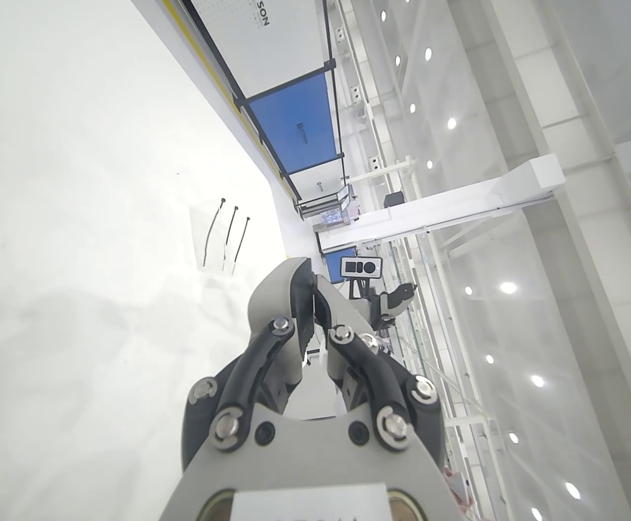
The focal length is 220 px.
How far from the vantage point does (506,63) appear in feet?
8.634

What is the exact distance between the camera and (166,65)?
1.001ft

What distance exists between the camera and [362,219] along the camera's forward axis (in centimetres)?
352.3

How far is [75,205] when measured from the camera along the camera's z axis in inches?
6.56

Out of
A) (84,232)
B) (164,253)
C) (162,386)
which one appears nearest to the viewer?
(84,232)

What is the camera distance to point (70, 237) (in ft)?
0.523

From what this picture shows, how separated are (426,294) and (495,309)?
3.882 ft

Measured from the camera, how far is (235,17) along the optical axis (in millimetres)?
1282

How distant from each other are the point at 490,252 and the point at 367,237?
1.888 metres

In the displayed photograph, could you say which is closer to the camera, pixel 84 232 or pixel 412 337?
pixel 84 232

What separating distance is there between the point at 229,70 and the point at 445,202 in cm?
292.2

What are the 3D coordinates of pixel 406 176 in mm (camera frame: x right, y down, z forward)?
(1907, -1653, 4189)

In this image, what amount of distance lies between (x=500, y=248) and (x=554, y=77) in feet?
6.601

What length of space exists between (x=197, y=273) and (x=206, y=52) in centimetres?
180.9

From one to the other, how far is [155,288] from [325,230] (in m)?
3.533

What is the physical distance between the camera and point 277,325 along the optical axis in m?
0.087

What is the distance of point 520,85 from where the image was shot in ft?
8.268

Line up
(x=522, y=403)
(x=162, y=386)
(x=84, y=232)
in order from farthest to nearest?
(x=522, y=403), (x=162, y=386), (x=84, y=232)

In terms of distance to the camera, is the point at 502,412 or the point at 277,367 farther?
the point at 502,412

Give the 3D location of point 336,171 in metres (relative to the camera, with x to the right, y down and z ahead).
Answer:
(0.362, -1.087, 2.615)

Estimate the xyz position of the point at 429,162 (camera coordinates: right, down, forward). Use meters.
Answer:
(2.241, -1.829, 3.998)

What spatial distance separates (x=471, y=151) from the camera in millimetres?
3276

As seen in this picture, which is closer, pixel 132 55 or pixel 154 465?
pixel 154 465
